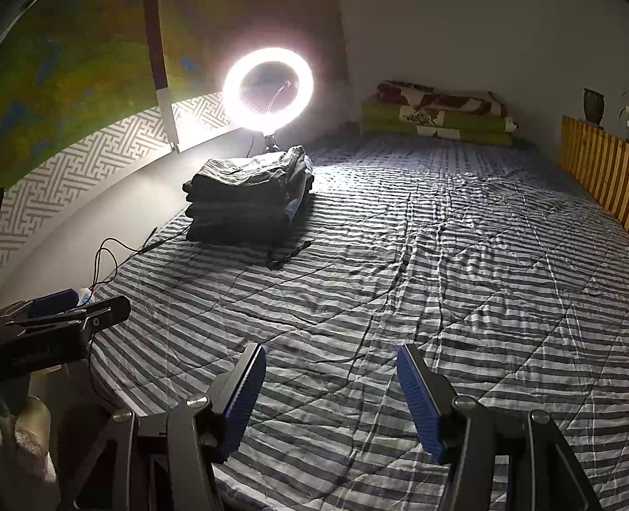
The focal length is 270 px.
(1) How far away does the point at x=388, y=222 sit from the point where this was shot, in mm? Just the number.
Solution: 557
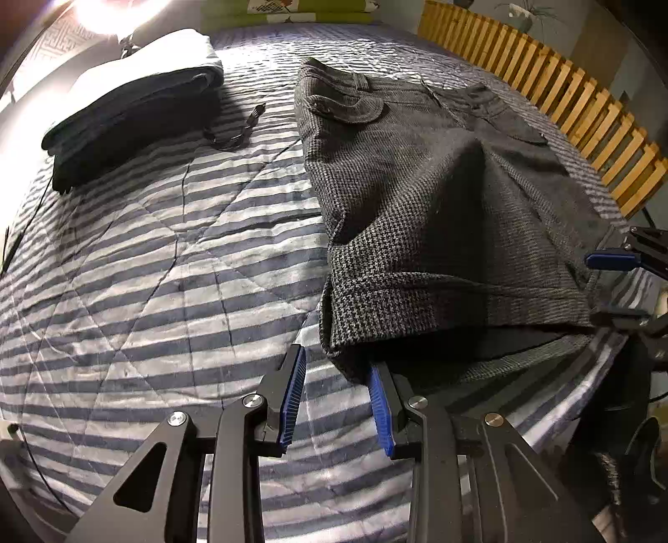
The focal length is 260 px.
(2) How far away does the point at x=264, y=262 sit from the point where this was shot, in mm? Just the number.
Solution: 185
